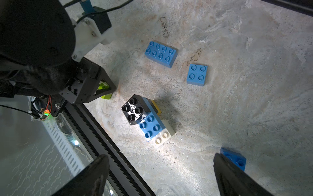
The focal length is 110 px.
How far is the black brick seen at <132, 109> laterally from where the fingertips are? No need to be exact.
left 0.04 meters
Tell me how the hand must move, in its own frame, to be at the square blue brick seen at <196, 74>. No need to be exact.
right 0.07 meters / up 0.03 meters / forward 0.13 meters
How much lateral travel brings the tool tip in line with the white brick seen at <165, 135>? No need to be exact.
right 0.01 meters
I need the distance between the fingertips and the long blue brick seen at <151, 126>. No need to be exact.
0.08 meters
The white brick seen at <165, 135>: still ahead of the fingertips after they advance 0.05 meters in the direction they face? Yes or no?
yes
